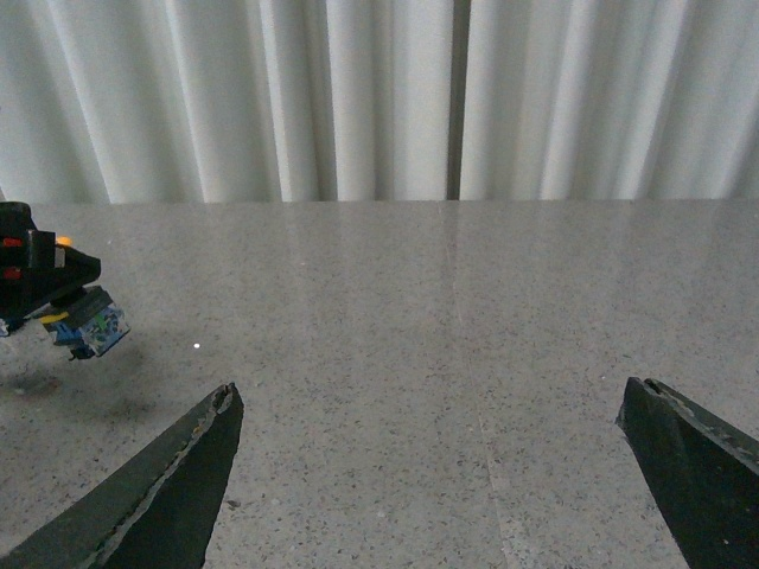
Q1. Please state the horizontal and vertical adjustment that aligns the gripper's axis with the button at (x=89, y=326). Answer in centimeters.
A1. 19.2 left, 9.9 down

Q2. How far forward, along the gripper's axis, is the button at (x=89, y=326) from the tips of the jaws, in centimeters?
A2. 16.8

